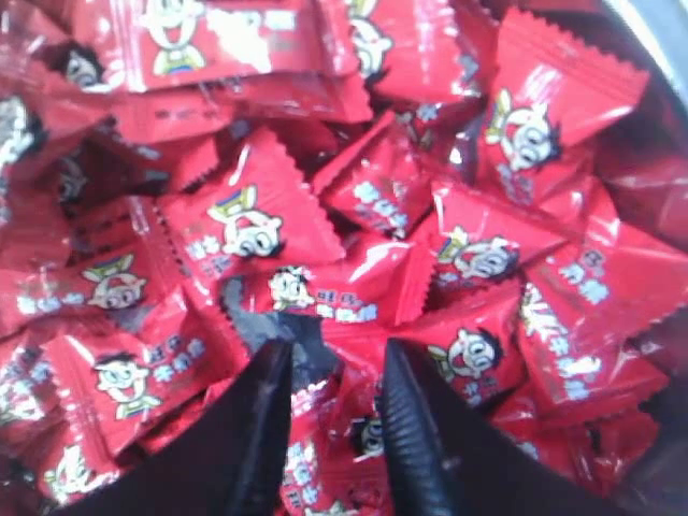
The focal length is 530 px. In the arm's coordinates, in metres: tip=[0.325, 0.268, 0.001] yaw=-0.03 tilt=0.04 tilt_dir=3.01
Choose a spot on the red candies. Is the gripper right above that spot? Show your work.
Red candies: at (257, 230)
Spot straight below the gripper: (340, 369)
Gap right in the picture ≈ -0.018 m
Gap up in the picture ≈ 0.035 m
Picture right, in the arm's axes = (cos(yaw), sin(yaw)) = (cos(-0.03), sin(-0.03)) = (1.000, -0.030)
Picture up, in the arm's axes = (-sin(yaw), cos(yaw)) = (0.030, 1.000)
Move = gap right * picture right + gap up * picture up = -0.018 * (1.000, -0.030) + 0.035 * (0.030, 1.000) = (-0.017, 0.036) m
Goal = tip + move = (0.325, 0.268) + (-0.017, 0.036) = (0.308, 0.304) m
Distance to move = sqrt((-0.017)^2 + 0.036^2) = 0.040 m
Lined up (within 0.02 m)? 0.040 >= 0.02, so no
